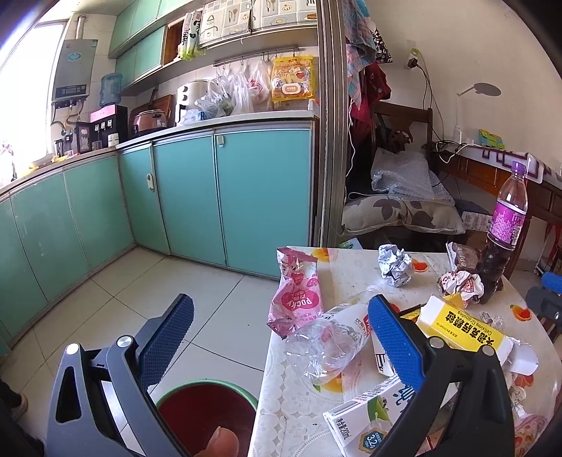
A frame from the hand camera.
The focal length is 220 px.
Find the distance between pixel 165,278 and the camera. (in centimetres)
106 centimetres

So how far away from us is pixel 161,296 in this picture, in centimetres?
93 centimetres

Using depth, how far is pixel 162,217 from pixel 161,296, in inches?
18 inches

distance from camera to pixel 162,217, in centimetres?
113 centimetres

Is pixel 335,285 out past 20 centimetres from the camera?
Yes

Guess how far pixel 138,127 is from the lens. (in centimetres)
112 centimetres

